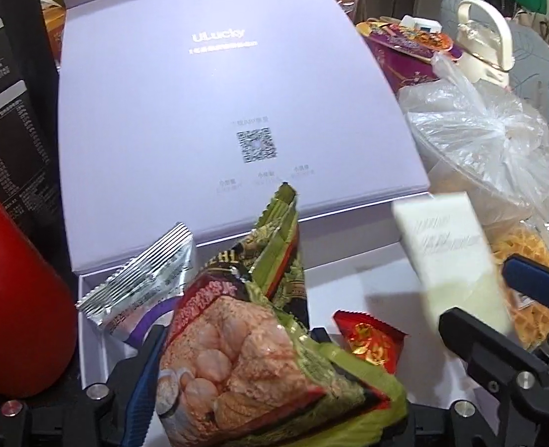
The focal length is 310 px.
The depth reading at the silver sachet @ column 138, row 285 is 12.4 cm.
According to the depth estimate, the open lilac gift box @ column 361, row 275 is 20.5 cm from the camera.
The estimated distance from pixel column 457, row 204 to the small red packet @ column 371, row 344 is 8.8 cm.
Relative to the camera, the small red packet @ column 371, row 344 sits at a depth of 14.8 cm.
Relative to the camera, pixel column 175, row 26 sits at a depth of 17.0 cm.
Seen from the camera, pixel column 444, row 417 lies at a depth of 6.6 cm.
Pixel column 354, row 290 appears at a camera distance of 19.8 cm.
